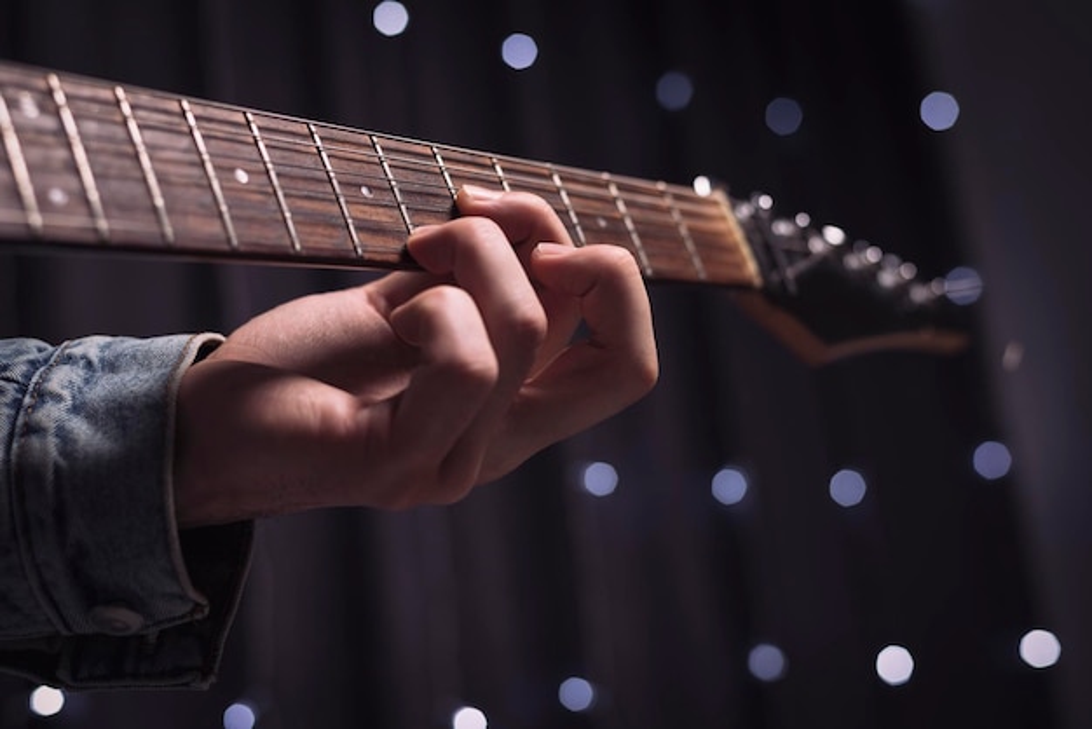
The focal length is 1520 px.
In this image, the depth of the guitar headstock is roughly 70.1cm.
